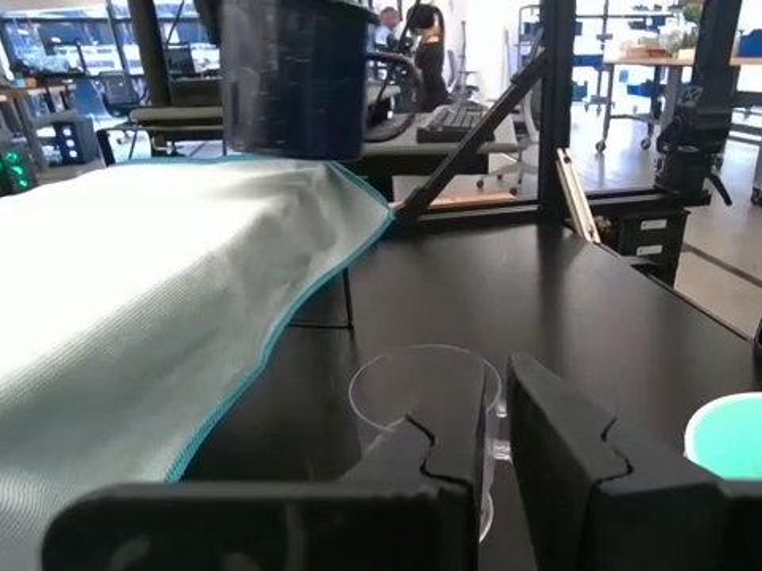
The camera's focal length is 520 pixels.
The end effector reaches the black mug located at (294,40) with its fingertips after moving 3.7 inches left, 3.5 inches up and 8.1 inches forward.
